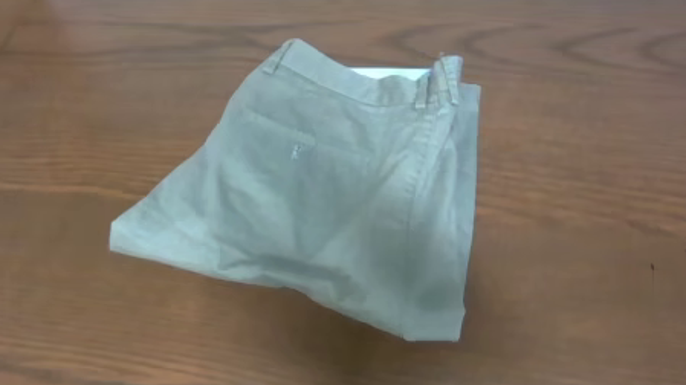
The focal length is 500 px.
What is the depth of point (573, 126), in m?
0.519
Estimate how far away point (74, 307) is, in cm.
46.5
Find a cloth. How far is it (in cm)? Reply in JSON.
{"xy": [315, 205], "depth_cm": 45.6}
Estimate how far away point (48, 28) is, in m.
0.672
